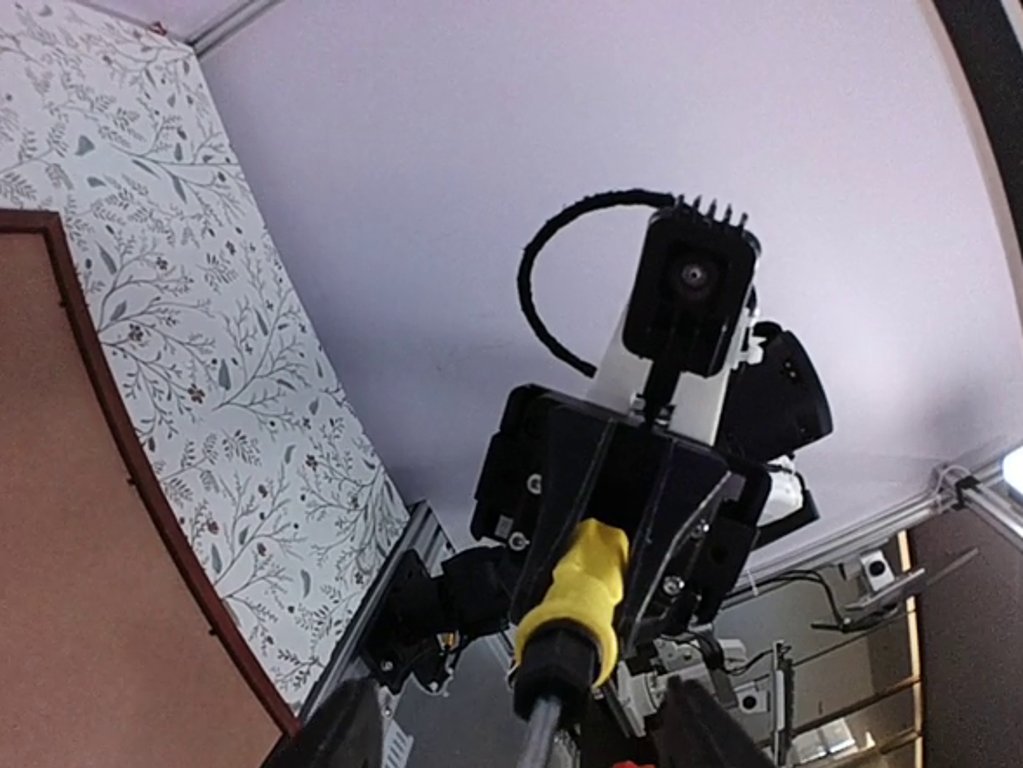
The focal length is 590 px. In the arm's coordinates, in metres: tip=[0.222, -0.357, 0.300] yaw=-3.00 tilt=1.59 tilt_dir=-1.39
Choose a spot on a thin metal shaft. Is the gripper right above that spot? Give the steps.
Thin metal shaft: pixel (534, 756)
Spot straight below the gripper: (521, 708)
Error right in the image ≈ -0.011 m (measured parallel to the ground, though from here the point appears right of the landing spot)
Error up in the image ≈ -0.019 m
Image right, in the arm's axes = (cos(yaw), sin(yaw)) = (cos(-3.00), sin(-3.00)) = (-0.990, -0.141)
Image up, in the arm's axes = (-sin(yaw), cos(yaw)) = (0.141, -0.990)
Move = error right × image right + error up × image up = -0.011 × (-0.990, -0.141) + (-0.019) × (0.141, -0.990) = (0.008, 0.020) m
New position = tip + move = (0.222, -0.357) + (0.008, 0.020) = (0.230, -0.337) m
Length of the move = √(0.008² + 0.020²) = 0.022 m
Lined up (within 0.02 m)? 0.022 ≥ 0.02, so no
